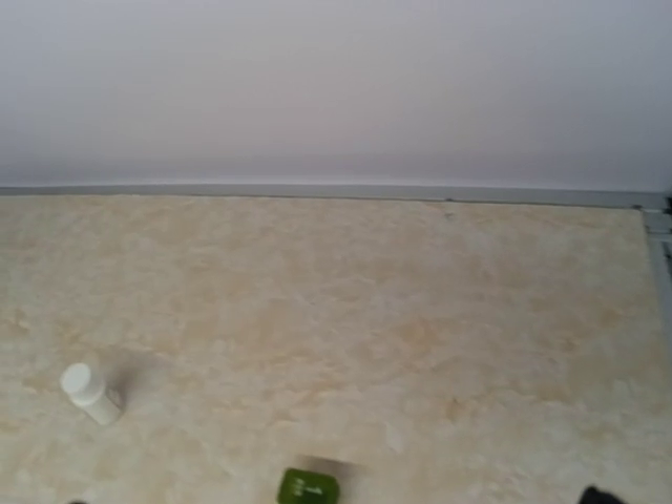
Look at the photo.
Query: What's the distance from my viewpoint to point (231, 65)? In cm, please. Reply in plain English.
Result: In camera coordinates, point (231, 65) has a depth of 53.8cm.
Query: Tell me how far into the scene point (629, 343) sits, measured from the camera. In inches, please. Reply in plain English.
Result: Point (629, 343) appears at a camera distance of 16.3in.
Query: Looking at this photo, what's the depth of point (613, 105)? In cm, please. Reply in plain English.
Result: Measured from the camera, point (613, 105) is 47.3cm away.
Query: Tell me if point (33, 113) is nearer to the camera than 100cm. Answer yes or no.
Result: Yes
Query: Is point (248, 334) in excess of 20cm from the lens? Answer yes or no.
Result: Yes
